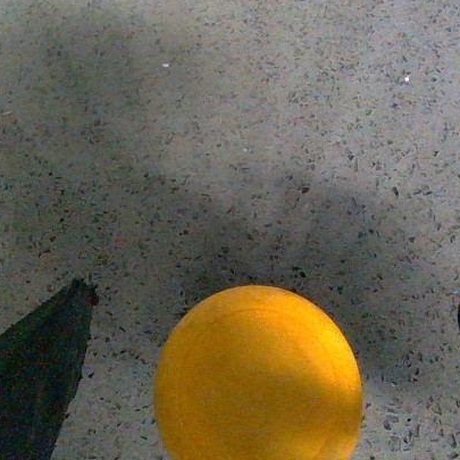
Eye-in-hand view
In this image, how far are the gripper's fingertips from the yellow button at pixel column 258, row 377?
2.7 cm
